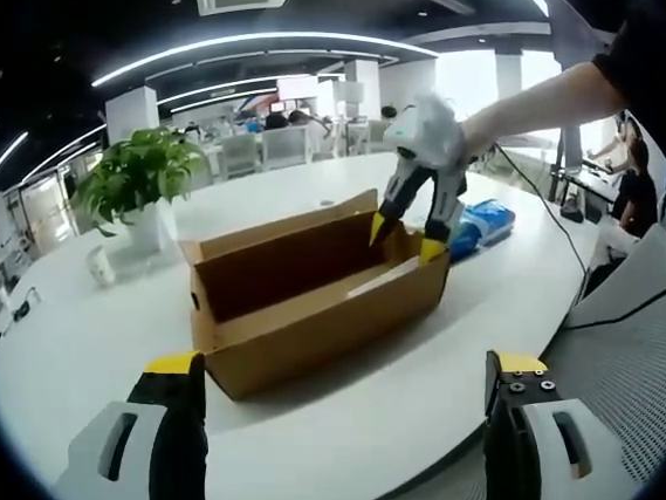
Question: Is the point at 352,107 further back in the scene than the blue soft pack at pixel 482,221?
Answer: Yep

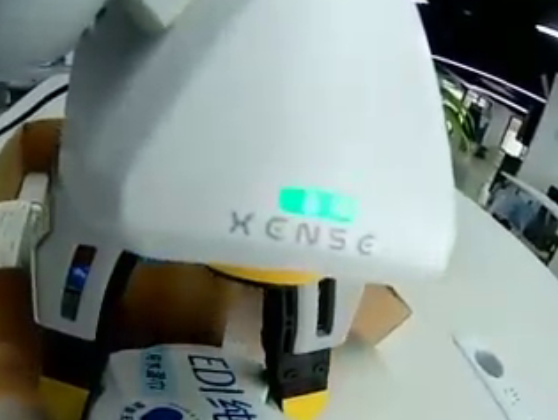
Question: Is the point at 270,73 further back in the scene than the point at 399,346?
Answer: Nope

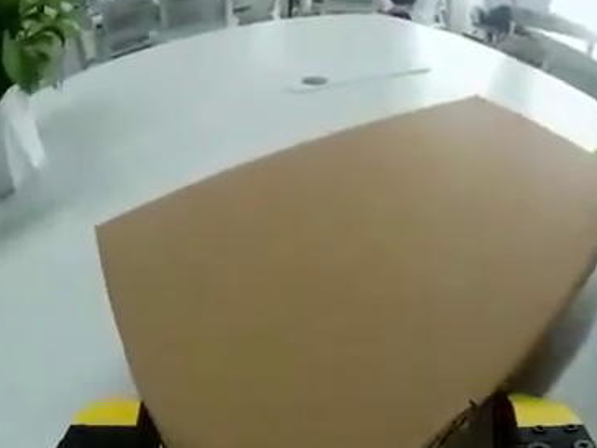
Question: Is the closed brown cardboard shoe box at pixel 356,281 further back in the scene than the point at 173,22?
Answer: Nope

